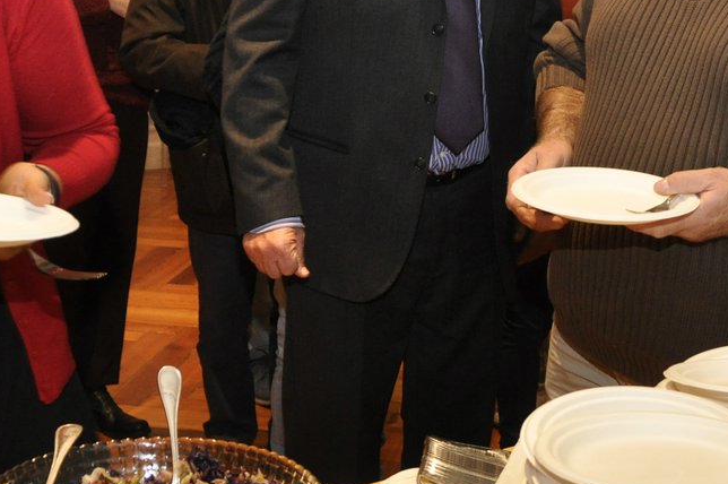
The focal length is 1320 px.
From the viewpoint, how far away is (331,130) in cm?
239

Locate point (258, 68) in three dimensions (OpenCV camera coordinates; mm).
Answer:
(-185, -307, 2350)

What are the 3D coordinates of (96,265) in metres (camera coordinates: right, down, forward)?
(-0.72, 0.06, 3.74)

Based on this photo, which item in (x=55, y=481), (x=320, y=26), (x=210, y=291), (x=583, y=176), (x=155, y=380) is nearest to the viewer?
(x=55, y=481)

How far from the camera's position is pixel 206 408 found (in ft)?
13.4

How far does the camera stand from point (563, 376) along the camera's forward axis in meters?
2.09

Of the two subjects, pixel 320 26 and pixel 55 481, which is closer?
pixel 55 481

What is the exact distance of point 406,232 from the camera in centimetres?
238

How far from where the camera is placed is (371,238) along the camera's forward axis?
239 centimetres

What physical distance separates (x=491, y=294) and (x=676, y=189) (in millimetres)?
1004

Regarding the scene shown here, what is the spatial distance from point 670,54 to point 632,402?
0.70 metres

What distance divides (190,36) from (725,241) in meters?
1.87

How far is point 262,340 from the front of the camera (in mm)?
4094

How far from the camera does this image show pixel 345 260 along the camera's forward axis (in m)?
2.42

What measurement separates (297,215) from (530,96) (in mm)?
536

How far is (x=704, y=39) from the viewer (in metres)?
1.77

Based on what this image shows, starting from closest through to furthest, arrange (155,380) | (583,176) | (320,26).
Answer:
(583,176), (320,26), (155,380)

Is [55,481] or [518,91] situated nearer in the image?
[55,481]

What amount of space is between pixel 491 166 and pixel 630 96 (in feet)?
2.13

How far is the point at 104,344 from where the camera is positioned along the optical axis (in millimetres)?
3833

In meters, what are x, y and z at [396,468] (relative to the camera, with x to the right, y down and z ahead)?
(0.09, 0.60, 3.58)

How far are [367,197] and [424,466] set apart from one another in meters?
0.95

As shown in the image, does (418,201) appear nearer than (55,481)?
No
